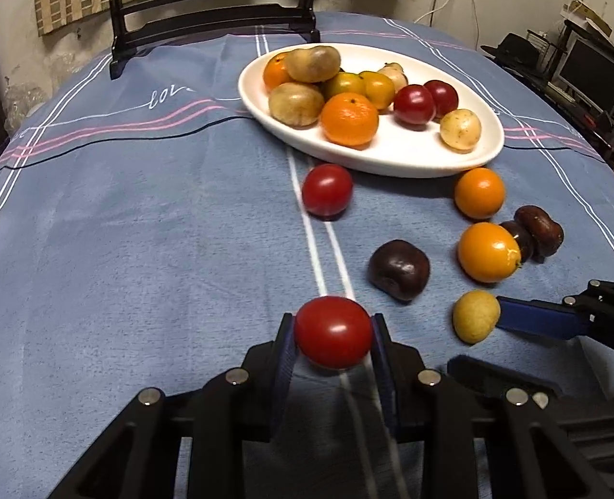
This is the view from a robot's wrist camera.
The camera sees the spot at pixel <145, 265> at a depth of 15.2 cm.
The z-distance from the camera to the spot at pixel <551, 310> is 11.0 cm.
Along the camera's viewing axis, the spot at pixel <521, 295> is 15.2 cm out.
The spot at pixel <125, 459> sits 4.9 cm from the camera.
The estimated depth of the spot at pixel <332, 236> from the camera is 17.2 cm.
